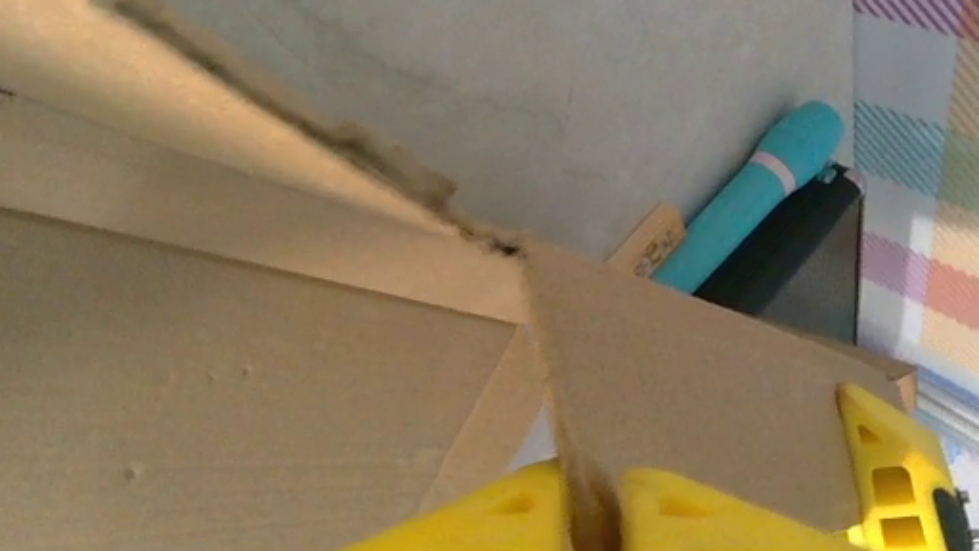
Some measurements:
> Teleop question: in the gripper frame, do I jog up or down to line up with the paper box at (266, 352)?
Down.
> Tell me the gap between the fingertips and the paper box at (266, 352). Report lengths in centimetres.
25.5 cm.
